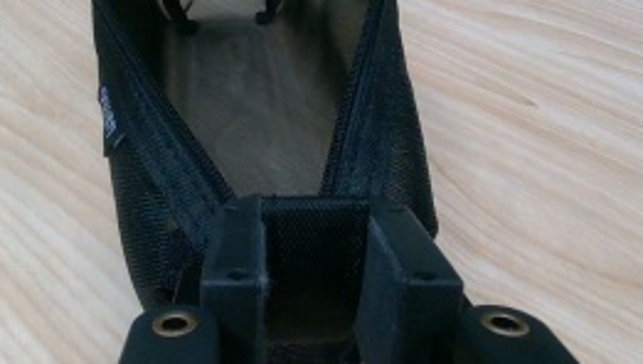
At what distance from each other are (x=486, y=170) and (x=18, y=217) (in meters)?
0.179

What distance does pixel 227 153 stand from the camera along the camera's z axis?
8.37 inches

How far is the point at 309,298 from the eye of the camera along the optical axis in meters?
0.095

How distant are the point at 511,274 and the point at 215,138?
0.398 ft

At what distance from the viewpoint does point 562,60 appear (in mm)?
276

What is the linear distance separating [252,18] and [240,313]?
22.5cm

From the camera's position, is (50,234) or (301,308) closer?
(301,308)

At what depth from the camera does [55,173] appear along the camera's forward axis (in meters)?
0.200

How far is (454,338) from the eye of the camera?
75 mm

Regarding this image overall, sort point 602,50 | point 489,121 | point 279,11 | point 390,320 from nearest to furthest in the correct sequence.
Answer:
point 390,320 → point 489,121 → point 279,11 → point 602,50

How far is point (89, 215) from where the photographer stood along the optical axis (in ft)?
0.616

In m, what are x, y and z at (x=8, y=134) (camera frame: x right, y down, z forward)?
(-0.132, -0.021, 0.214)

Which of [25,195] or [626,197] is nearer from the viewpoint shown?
[25,195]

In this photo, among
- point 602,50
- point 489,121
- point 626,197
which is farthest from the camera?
point 602,50

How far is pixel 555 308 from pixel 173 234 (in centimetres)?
13.2

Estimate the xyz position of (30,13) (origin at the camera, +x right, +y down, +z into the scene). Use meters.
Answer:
(-0.157, -0.092, 0.278)

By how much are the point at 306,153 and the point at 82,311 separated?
0.337 ft

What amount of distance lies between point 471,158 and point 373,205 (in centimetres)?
13.9

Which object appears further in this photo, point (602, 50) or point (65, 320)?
point (602, 50)

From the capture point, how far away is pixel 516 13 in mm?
305

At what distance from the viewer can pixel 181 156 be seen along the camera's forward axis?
0.109 metres

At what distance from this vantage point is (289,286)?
0.094 m

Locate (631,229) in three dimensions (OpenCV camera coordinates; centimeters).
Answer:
(11.0, 1.8, 20.4)
